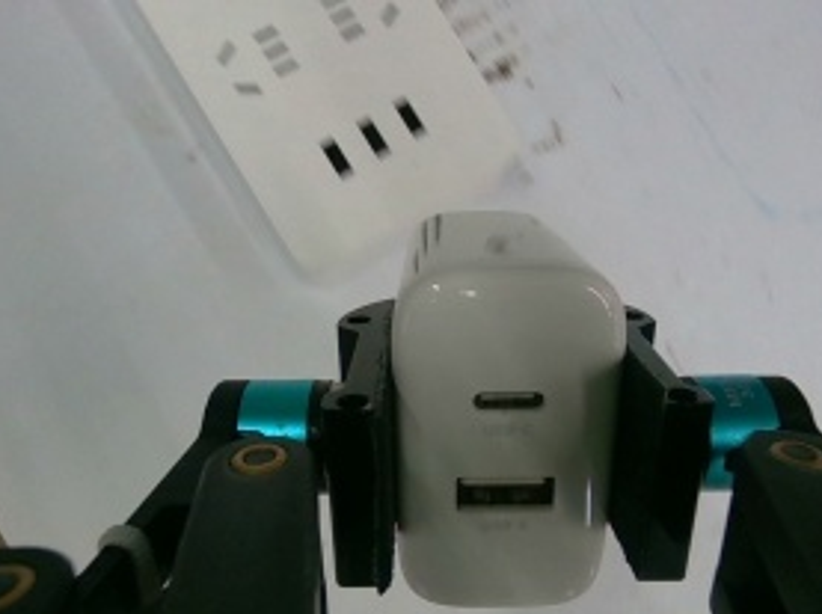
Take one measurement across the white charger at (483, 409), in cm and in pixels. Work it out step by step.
True size ≈ 3.2 cm
Edges: (399, 409), (615, 409)
Size in pixels = 615 − 399 = 216 px
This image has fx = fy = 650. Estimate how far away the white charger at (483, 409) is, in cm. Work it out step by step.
Depth = focal length × true size ÷ size in pixels = 650 × 3.2 ÷ 216 = 9.6 cm
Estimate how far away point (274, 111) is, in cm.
20.7
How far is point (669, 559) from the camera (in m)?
0.089
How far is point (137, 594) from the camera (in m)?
0.069
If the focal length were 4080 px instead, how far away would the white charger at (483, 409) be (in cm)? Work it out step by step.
Depth = focal length × true size ÷ size in pixels = 4080 × 3.2 ÷ 216 = 60.4 cm
